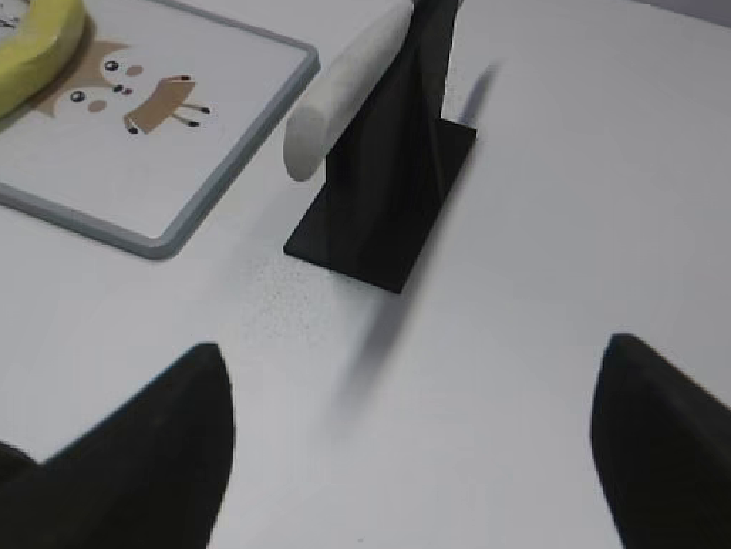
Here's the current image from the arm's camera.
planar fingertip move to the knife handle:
left by 3 cm, up by 1 cm
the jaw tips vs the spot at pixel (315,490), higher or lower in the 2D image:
higher
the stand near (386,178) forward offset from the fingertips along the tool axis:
28 cm
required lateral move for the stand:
left
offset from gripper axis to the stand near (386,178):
left by 1 cm, down by 5 cm
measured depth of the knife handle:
30 cm
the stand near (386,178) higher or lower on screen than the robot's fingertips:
higher
